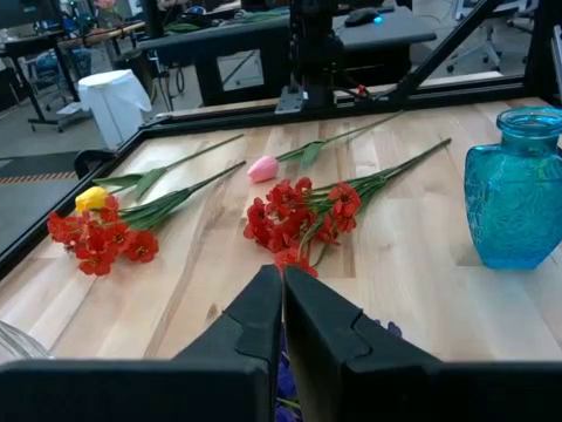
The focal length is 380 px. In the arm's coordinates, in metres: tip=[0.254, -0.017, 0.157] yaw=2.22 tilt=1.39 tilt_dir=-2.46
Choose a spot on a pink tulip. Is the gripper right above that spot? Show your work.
Pink tulip: at (262, 170)
Going straight down, the gripper lands: below the image
Offset right in the image ≈ -0.012 m
Offset up in the image ≈ 0.407 m
Image right, in the arm's axes = (cos(yaw), sin(yaw)) = (cos(2.22), sin(2.22)) = (-0.605, 0.797)
Image up, in the arm's axes = (-sin(yaw), cos(yaw)) = (-0.797, -0.605)
Move = offset right × image right + offset up × image up = -0.012 × (-0.605, 0.797) + 0.407 × (-0.797, -0.605) = (-0.317, -0.256) m
Target = tip + move = (0.254, -0.017) + (-0.317, -0.256) = (-0.063, -0.273) m
Length of the move = √((-0.317)² + (-0.256)²) = 0.407 m
Lined up (within 0.02 m)? 0.407 ≥ 0.02, so no
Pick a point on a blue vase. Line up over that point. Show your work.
Blue vase: at (526, 186)
Going straight down, the gripper lands: below the image
Offset right in the image ≈ 0.183 m
Offset up in the image ≈ 0.164 m
Image right, in the arm's axes = (cos(yaw), sin(yaw)) = (cos(2.22), sin(2.22)) = (-0.605, 0.797)
Image up, in the arm's axes = (-sin(yaw), cos(yaw)) = (-0.797, -0.605)
Move = offset right × image right + offset up × image up = 0.183 × (-0.605, 0.797) + 0.164 × (-0.797, -0.605) = (-0.241, 0.047) m
Target = tip + move = (0.254, -0.017) + (-0.241, 0.047) = (0.013, 0.030) m
Length of the move = √((-0.241)² + 0.047²) = 0.246 m
Lined up to begin with (within 0.02 m)? 0.246 ≥ 0.02, so no
